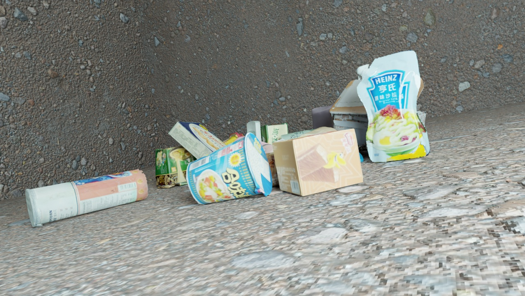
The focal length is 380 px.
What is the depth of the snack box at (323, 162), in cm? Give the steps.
Edges: (276, 172), (360, 156)
Real size parallel to the image plane ≈ 12.3 cm
Apparent size = √((360 − 276)² + (172 − 156)²) = 86 px
Depth = focal length × real size ÷ apparent size = 380 × 12.3 ÷ 86 = 54.3 cm
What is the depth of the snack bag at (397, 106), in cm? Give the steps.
Edges: (385, 55), (402, 159)
Real size parallel to the image plane ≈ 19.1 cm
Apparent size = √((402 − 385)² + (159 − 55)²) = 105 px
Depth = focal length × real size ÷ apparent size = 380 × 19.1 ÷ 105 = 69.1 cm
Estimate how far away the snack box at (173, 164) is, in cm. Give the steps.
Edges: (172, 147), (172, 187)
Real size parallel to the image plane ≈ 10.9 cm
Apparent size = 187 − 147 = 40 px
Depth = focal length × real size ÷ apparent size = 380 × 10.9 ÷ 40 = 103.5 cm
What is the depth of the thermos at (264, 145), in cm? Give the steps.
Edges: (235, 139), (273, 150)
Real size parallel to the image plane ≈ 9.9 cm
Apparent size = √((273 − 235)² + (150 − 139)²) = 40 px
Depth = focal length × real size ÷ apparent size = 380 × 9.9 ÷ 40 = 94.0 cm
